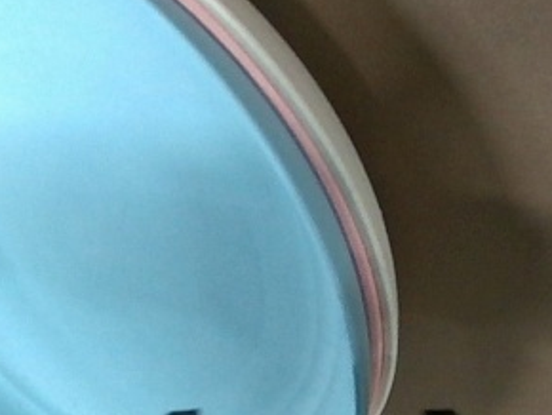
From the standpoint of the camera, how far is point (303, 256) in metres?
0.185

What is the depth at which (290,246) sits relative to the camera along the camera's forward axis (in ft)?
0.611

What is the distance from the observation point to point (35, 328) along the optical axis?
0.919ft

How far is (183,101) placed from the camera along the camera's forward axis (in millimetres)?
180

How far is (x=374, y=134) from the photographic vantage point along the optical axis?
6.91 inches

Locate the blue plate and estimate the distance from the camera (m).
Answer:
[52, 191], 0.233 m

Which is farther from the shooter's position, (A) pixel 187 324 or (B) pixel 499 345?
(A) pixel 187 324

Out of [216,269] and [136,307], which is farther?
[136,307]

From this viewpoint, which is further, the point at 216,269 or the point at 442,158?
the point at 216,269

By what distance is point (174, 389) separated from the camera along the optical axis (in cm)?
25.8

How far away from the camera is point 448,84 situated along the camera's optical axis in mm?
157

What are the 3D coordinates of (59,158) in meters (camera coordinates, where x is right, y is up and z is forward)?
(-0.062, 0.014, 0.221)

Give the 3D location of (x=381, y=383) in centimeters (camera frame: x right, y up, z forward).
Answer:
(2.6, -4.3, 17.9)

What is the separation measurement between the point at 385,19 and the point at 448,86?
20mm

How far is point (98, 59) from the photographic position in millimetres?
188

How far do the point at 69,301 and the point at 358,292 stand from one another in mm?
141

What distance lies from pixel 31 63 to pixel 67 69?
14mm

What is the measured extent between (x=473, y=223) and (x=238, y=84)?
0.070 meters
